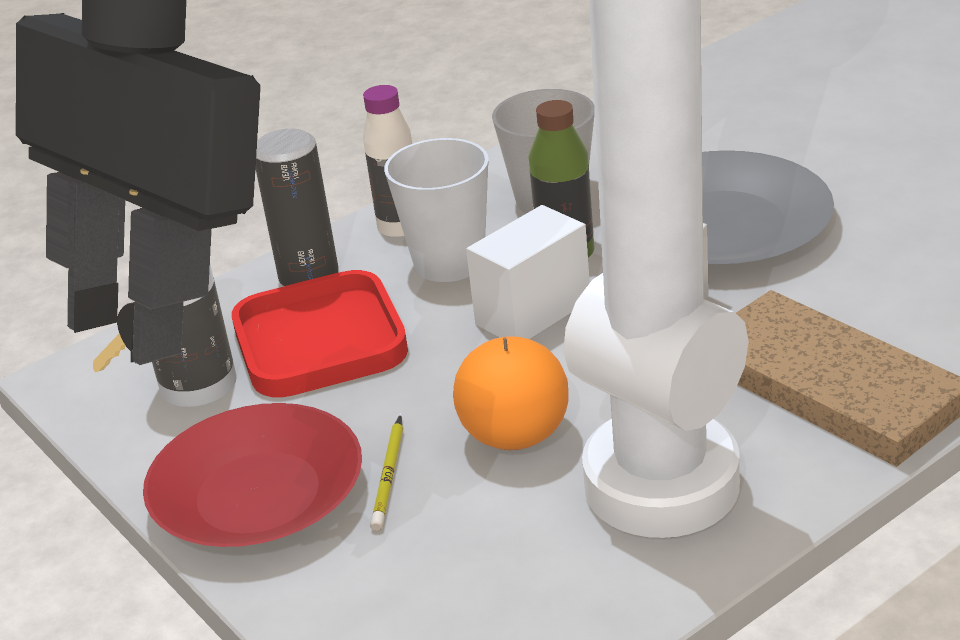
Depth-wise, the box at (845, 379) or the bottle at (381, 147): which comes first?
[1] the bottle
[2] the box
2

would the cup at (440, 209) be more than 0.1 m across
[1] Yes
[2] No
2

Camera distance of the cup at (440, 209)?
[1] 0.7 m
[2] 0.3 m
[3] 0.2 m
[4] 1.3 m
4

